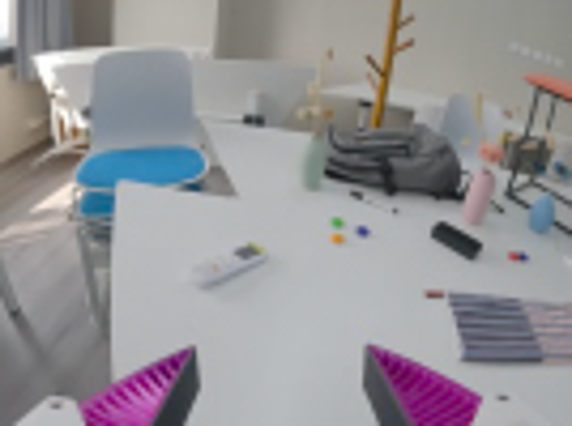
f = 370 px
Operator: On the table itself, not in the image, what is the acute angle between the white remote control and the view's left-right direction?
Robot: 43°
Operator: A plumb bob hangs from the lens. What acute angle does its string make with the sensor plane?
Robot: 29°
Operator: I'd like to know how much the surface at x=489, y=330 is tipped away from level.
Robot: 1°
